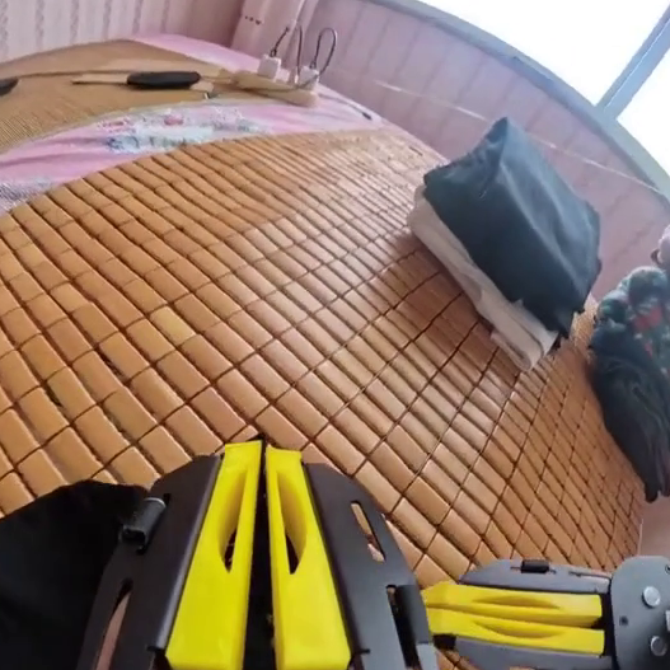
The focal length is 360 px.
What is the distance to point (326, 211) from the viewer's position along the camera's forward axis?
1.540ft

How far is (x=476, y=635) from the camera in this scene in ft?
0.454

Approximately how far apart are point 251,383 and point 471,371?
0.822 ft

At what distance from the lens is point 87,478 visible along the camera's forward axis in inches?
6.87

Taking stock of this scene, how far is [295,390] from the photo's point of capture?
28.1cm

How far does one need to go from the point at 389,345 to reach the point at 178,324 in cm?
19.9

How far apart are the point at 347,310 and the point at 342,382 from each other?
0.087 meters

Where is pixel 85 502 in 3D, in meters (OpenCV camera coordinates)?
(-0.142, 0.089, 0.154)

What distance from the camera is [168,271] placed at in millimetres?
307

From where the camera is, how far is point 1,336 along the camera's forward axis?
0.204 metres

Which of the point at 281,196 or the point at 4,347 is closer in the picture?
the point at 4,347

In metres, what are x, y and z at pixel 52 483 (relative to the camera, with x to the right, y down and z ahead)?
(-0.175, 0.082, 0.163)

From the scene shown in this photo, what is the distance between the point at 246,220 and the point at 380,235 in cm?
18.1

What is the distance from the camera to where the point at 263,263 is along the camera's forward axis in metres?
0.360

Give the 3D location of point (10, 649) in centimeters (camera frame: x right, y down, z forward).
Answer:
(-17.6, 15.9, 8.6)

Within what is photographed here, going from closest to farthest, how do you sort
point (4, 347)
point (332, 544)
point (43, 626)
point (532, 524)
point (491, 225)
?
point (332, 544)
point (43, 626)
point (4, 347)
point (532, 524)
point (491, 225)

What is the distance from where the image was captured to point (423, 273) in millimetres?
472

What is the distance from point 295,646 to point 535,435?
42.2cm

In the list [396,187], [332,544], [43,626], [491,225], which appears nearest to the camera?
[332,544]

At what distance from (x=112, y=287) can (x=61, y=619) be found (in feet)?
0.840

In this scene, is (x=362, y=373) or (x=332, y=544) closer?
(x=332, y=544)

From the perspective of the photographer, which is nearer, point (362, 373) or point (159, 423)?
point (159, 423)

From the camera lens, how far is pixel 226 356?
0.901ft
